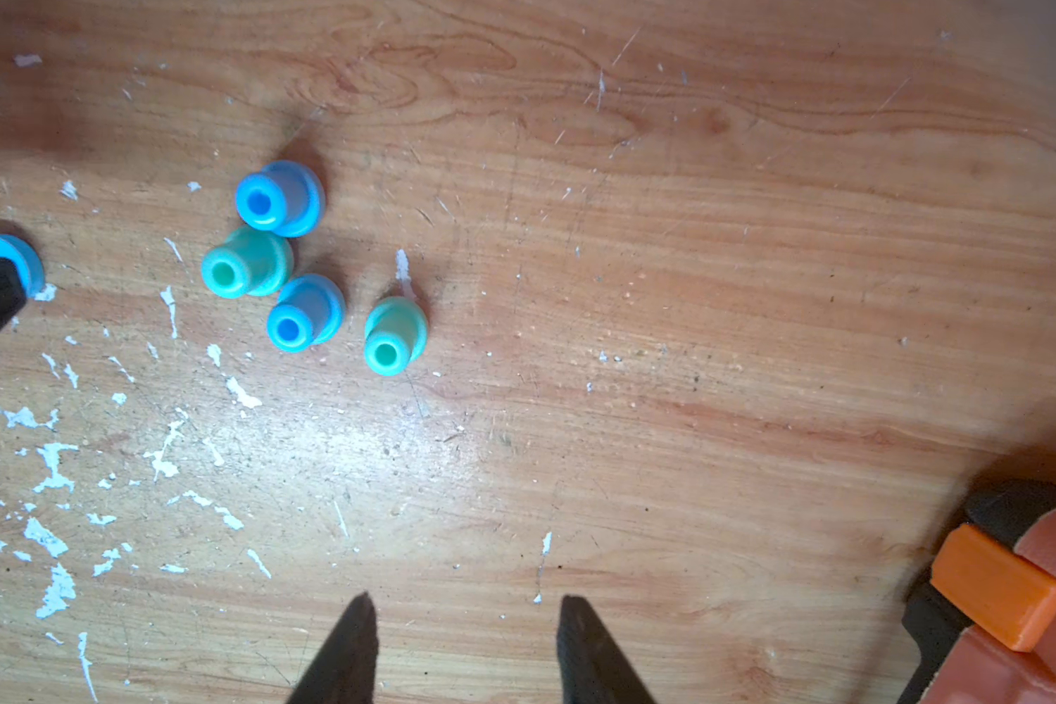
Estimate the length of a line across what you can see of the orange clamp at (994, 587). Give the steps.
Real size ≈ 3.4 cm
Opposite edges: (973, 622), (1016, 554)
Size in the image = √((1016 − 973)² + (622 − 554)²) = 80 px
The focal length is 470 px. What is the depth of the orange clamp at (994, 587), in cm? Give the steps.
Depth = focal length × real size / size in the image = 470 × 3.4 / 80 = 20.0 cm
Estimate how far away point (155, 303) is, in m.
0.20
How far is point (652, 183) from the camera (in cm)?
18.9
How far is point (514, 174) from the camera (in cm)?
18.8
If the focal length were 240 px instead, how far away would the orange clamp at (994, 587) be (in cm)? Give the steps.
Depth = focal length × real size / size in the image = 240 × 3.4 / 80 = 10.2 cm
